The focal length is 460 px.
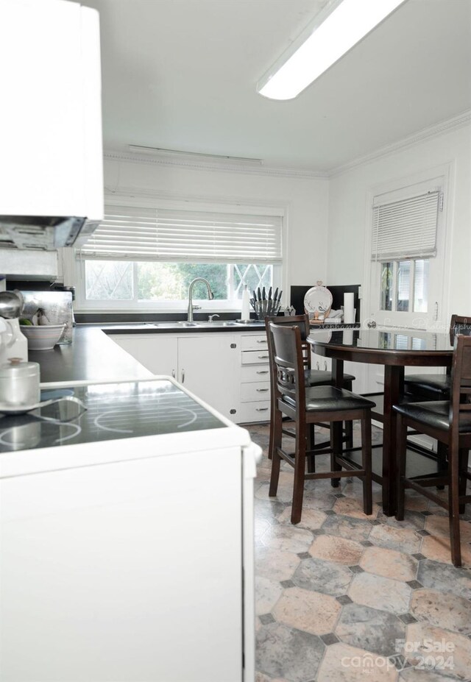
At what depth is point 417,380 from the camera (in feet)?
9.30

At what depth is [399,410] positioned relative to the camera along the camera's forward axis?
7.73ft

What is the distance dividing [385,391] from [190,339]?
1.89 meters

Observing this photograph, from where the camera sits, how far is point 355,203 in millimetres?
4418

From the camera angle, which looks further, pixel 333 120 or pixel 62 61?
pixel 333 120

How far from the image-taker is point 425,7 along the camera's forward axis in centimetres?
206

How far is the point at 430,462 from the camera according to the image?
280 centimetres

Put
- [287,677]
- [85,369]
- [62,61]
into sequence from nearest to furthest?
[62,61] → [287,677] → [85,369]

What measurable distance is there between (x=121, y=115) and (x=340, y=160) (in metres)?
2.12

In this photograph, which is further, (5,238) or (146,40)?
(146,40)

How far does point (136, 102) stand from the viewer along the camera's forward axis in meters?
3.04

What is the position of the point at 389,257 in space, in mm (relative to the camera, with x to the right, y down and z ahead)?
(1335, -727, 3986)

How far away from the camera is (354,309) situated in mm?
4418

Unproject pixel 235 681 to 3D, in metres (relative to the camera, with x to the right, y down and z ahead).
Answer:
(0.00, 0.77, 1.04)

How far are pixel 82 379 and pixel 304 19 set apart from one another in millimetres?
1934

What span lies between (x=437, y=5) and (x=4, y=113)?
6.77 ft

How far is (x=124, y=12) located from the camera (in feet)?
6.85

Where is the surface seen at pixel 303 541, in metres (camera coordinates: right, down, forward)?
(0.33, 0.98, 2.25)

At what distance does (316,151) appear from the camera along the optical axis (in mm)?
4109

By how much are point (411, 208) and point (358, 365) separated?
4.76 ft

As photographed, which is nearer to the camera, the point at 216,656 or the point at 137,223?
the point at 216,656

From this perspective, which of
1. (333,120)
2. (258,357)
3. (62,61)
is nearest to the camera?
(62,61)

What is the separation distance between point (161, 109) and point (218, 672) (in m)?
3.21
